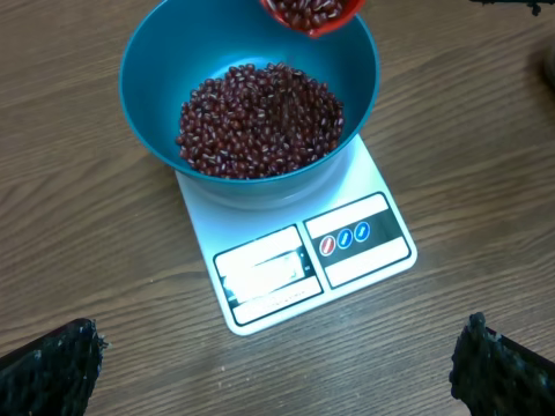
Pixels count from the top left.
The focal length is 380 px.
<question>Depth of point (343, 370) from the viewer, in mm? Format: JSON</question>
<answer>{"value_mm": 269}</answer>
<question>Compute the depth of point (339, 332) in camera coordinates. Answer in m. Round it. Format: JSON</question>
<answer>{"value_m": 0.28}</answer>
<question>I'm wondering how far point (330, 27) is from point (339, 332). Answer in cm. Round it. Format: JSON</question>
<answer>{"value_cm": 21}</answer>
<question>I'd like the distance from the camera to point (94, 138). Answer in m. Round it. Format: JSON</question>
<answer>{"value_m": 0.35}</answer>
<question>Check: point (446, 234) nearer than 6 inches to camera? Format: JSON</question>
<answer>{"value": false}</answer>
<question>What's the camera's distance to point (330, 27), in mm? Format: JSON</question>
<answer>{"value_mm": 188}</answer>
